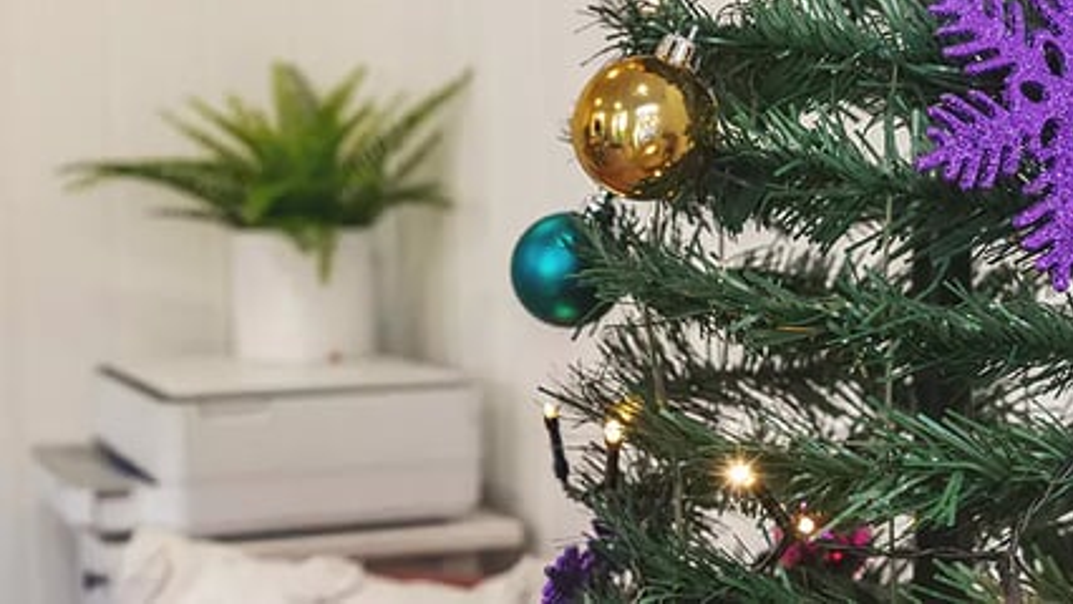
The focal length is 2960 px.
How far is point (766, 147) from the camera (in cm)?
142.8
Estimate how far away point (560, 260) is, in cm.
153.5
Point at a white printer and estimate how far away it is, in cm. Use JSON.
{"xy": [270, 449], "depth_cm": 249.4}
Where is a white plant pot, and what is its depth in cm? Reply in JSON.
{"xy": [300, 300], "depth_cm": 271.3}
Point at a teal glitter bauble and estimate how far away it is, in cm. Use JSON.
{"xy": [555, 273], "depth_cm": 153.4}
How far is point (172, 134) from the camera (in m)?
2.889
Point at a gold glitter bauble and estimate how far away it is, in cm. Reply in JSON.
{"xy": [646, 124], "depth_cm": 143.6}
